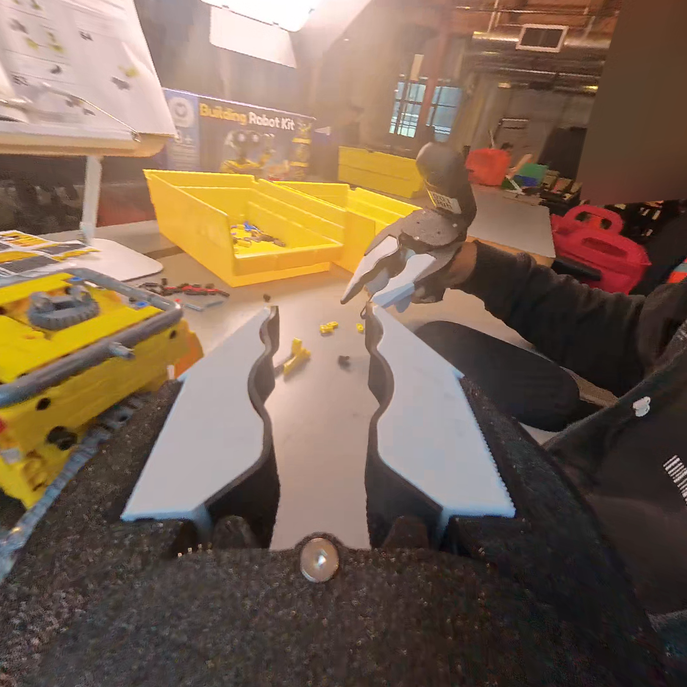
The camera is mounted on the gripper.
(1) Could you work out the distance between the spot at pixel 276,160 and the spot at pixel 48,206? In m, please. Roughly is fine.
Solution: The straight-line distance between the spot at pixel 276,160 and the spot at pixel 48,206 is 1.96 meters.
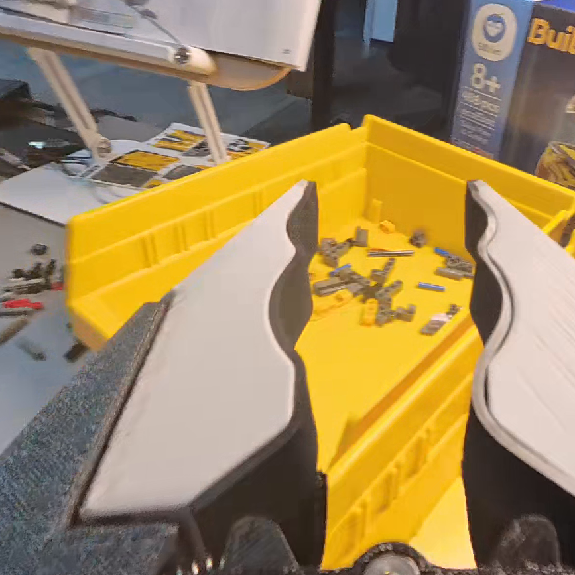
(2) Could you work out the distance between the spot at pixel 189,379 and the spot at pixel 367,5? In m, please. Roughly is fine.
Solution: The straight-line distance between the spot at pixel 189,379 and the spot at pixel 367,5 is 4.16 meters.
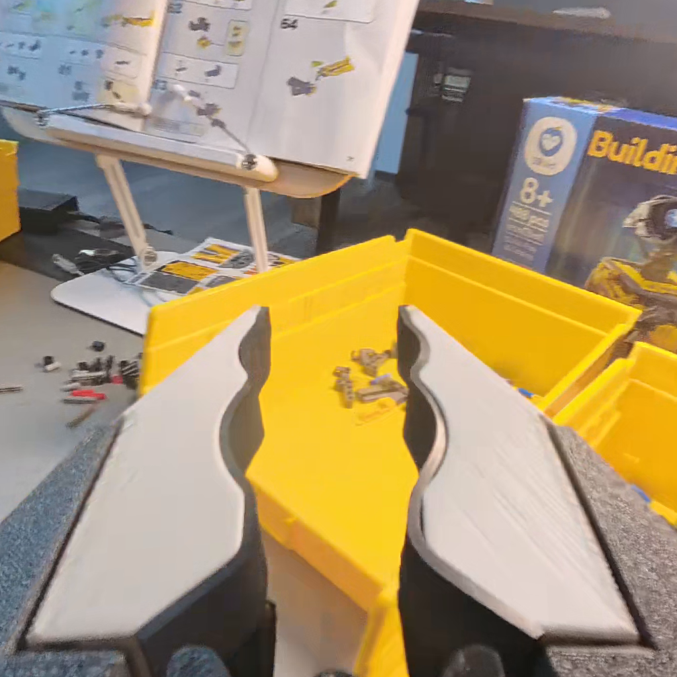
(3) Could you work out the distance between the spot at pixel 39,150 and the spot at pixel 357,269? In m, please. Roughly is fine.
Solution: The straight-line distance between the spot at pixel 39,150 and the spot at pixel 357,269 is 3.90 meters.
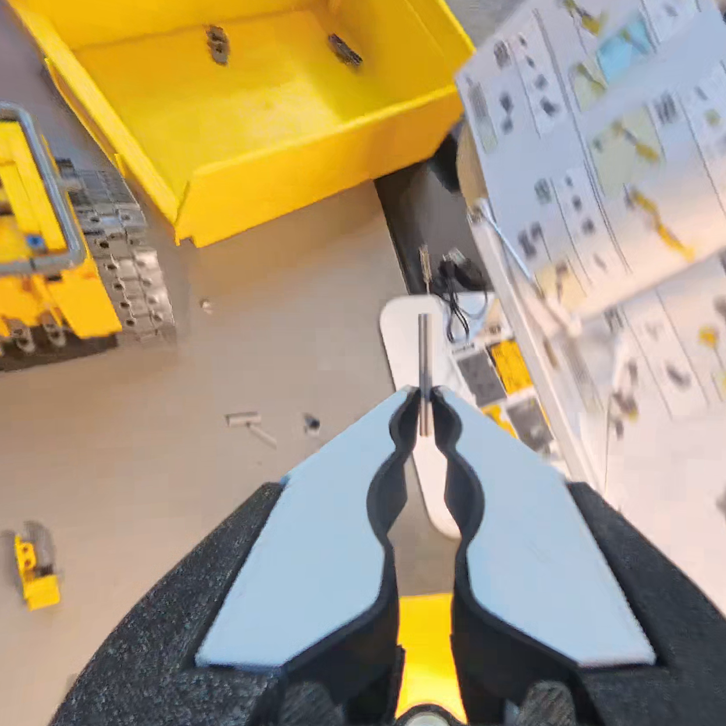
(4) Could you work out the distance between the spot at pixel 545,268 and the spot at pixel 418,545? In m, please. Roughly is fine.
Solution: The straight-line distance between the spot at pixel 545,268 and the spot at pixel 418,545 is 0.24 meters.
